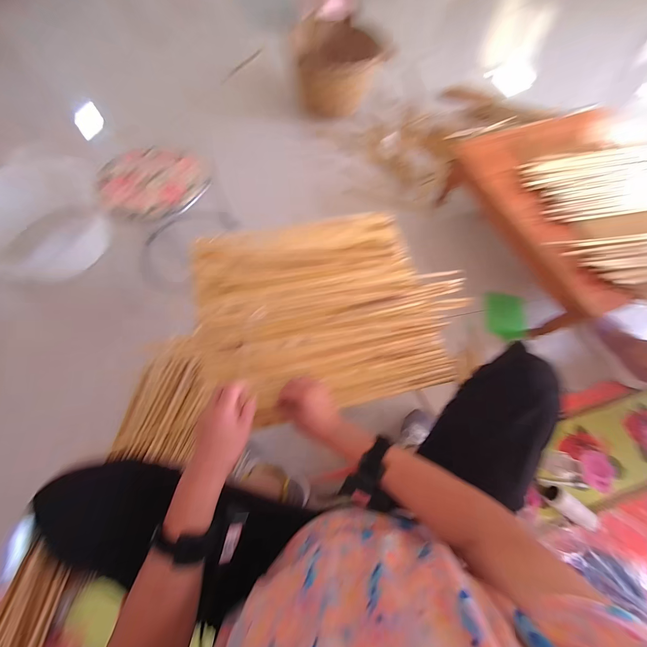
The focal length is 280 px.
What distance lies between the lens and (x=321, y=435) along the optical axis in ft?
1.43

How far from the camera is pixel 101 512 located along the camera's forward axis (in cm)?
51.2

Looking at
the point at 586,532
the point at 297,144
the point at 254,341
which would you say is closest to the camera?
the point at 254,341

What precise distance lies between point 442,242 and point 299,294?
812mm

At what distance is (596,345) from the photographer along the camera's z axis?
93.1cm

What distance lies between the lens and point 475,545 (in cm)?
30.9

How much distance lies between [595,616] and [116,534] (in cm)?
74.5

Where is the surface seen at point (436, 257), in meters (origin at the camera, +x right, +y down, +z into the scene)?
(0.479, -0.282, 1.171)

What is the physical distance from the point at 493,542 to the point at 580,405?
2.777 feet

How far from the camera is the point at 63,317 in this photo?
2.765 ft

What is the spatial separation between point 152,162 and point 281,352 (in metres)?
0.66

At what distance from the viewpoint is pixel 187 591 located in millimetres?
310

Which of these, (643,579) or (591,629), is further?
(643,579)

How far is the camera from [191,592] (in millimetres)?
319

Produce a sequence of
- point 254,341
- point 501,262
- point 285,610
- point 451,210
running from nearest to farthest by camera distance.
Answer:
point 285,610 → point 254,341 → point 501,262 → point 451,210

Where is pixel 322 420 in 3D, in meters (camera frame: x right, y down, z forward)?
(-0.001, 0.153, 0.437)

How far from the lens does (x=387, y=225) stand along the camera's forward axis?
2.255ft

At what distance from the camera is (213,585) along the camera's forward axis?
0.48 metres

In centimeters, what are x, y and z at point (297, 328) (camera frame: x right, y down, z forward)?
(-5.1, 1.0, 54.8)

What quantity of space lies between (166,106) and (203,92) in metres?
0.21

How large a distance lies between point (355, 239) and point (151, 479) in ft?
2.38

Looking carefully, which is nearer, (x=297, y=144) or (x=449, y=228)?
(x=449, y=228)

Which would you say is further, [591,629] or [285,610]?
[285,610]
